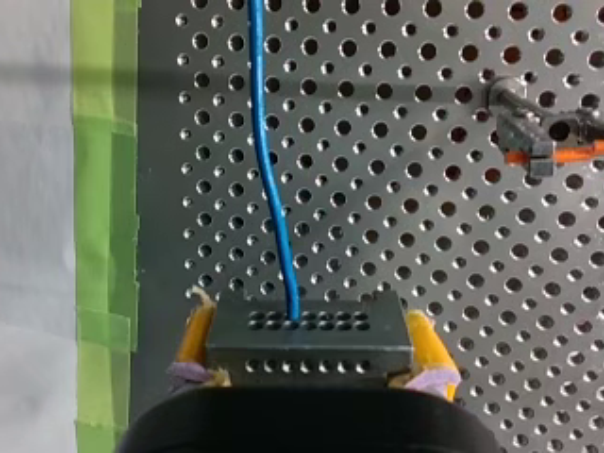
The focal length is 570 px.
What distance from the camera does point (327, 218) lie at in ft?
1.069

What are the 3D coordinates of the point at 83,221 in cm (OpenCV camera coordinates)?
(-13.7, -0.3, 35.9)

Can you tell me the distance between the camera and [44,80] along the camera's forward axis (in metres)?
0.338

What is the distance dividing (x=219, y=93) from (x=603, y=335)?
25.1 cm

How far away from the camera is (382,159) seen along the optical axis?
0.310 meters

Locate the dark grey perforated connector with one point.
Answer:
[310,336]

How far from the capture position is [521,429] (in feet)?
1.121

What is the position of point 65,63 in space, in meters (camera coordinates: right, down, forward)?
(-0.136, -0.094, 0.331)

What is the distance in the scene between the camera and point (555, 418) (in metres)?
0.338

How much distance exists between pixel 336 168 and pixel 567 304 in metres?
0.150

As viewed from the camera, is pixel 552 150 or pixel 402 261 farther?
pixel 402 261

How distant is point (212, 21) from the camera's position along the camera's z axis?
30.7 centimetres

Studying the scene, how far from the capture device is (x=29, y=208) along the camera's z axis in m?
0.368

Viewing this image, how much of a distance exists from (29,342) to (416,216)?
28.3 cm

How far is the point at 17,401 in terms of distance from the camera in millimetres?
419

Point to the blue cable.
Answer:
[265,159]

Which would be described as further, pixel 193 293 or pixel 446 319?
pixel 193 293

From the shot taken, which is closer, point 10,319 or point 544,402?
point 544,402

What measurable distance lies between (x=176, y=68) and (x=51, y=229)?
13.7cm
